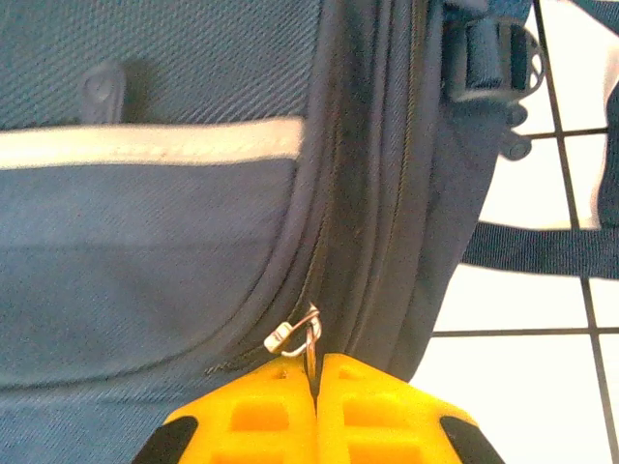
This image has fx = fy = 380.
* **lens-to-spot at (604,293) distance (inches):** 7
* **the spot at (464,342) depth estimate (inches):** 7
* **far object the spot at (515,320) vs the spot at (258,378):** spot at (515,320)
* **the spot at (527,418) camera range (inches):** 7
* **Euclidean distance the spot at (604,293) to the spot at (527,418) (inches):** 3
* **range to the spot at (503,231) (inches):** 8
